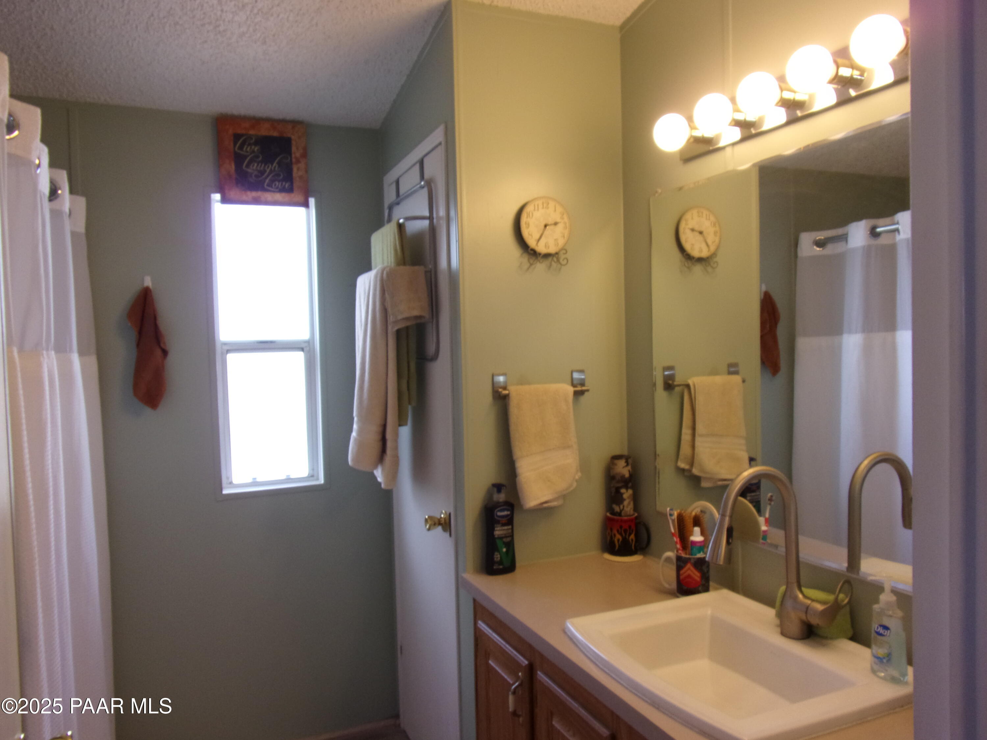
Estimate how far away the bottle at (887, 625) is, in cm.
116.0
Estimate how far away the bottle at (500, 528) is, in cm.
178.5
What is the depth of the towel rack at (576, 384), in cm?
183.9
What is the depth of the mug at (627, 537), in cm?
199.8
